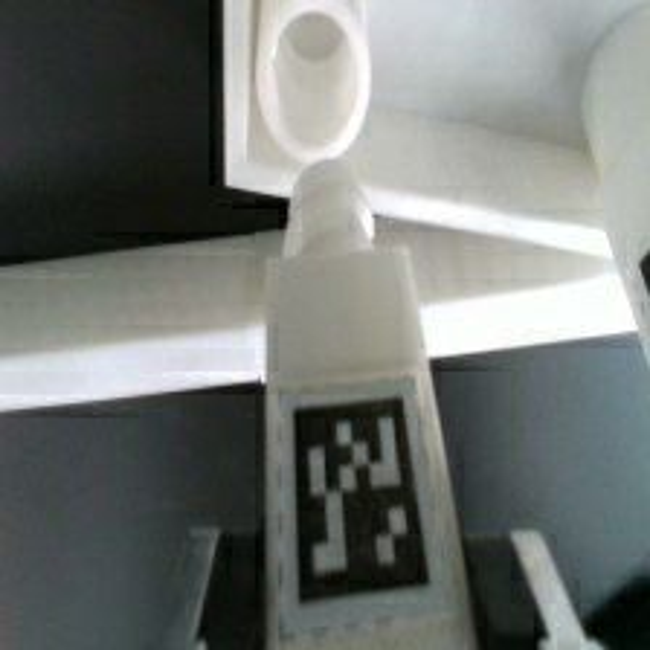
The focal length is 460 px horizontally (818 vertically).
(1) Quick one: the point at <169, 62> nearer the lens than the point at <239, 491>? (Y/N)
Solution: Y
(2) dist the point at <42, 393> to the point at <97, 506>?
Solution: 12.2 centimetres
(3) how far away is the point at <97, 506> from the camera in this shot
Solution: 30.0 centimetres
(4) Give an estimate of the distance between the point at <506, 187> and the point at <433, 216>.
Solution: 3.0 centimetres
(5) Where along the depth axis is the point at <430, 117>, counting from the camera?
Solution: 17.1 centimetres
(6) Which sits closer to the camera, the point at <42, 393> or the point at <506, 187>, in this frame?
Solution: The point at <506, 187>
